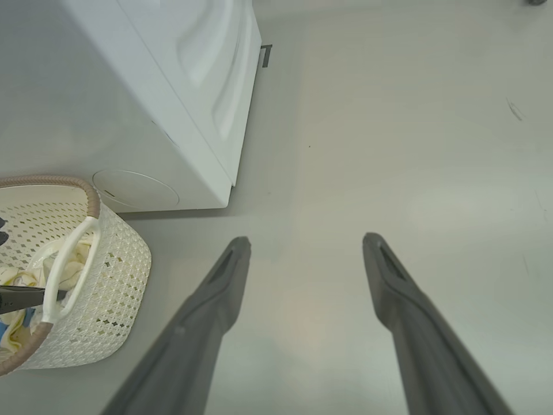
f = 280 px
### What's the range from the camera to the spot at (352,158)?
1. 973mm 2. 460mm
2

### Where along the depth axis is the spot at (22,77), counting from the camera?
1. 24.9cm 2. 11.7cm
1

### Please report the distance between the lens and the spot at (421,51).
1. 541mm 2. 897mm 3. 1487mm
1

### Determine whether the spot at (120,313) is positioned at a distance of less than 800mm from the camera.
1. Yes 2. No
1

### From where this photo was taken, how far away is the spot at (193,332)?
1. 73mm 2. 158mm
1

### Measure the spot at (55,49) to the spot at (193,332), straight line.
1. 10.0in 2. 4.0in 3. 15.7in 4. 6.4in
1

